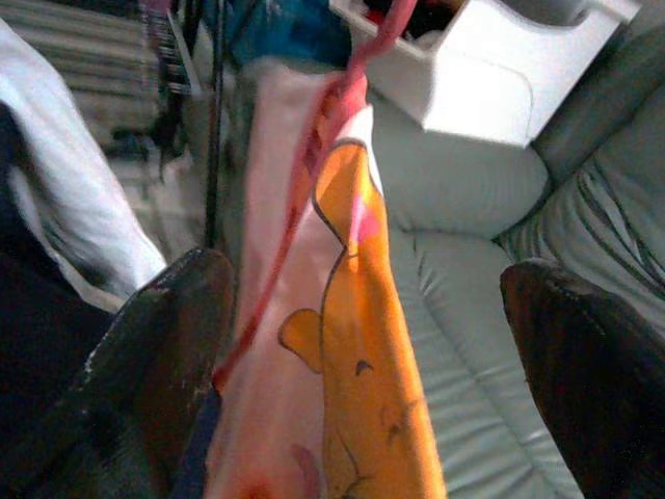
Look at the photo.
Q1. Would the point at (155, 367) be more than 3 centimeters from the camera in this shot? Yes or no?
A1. Yes

